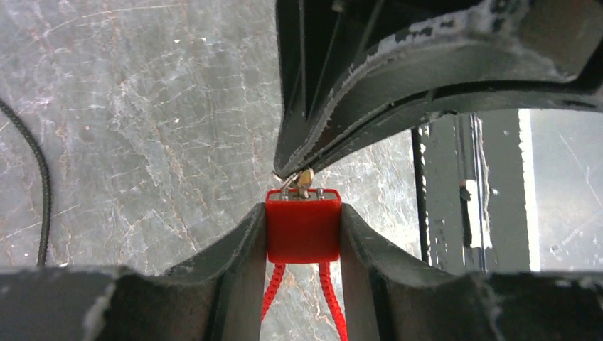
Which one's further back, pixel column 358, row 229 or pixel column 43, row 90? Pixel column 43, row 90
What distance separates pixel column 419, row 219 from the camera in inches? 12.3 inches
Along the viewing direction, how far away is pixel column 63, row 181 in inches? 10.4 inches
